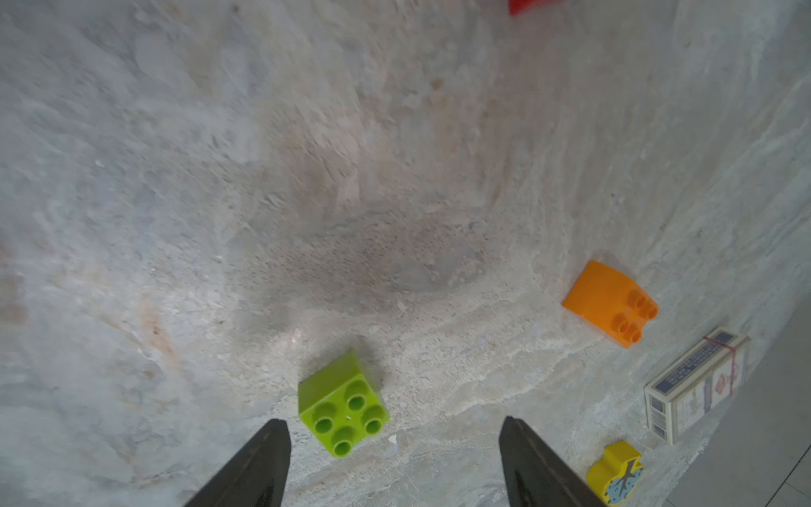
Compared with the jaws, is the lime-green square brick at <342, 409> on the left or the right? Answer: Left.
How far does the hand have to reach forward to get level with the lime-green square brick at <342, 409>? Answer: Approx. 2.5 centimetres.
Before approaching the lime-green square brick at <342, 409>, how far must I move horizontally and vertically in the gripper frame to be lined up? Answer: 2.4 centimetres left, 2.2 centimetres down.
